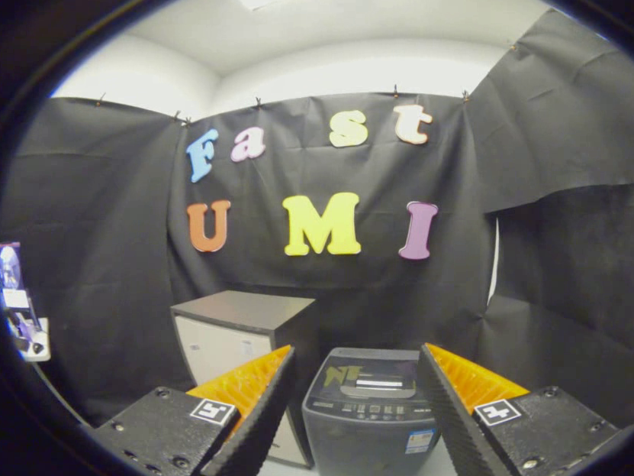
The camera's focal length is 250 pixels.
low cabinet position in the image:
column 233, row 330
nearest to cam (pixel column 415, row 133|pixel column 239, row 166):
pixel column 415, row 133
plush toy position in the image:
not in this picture
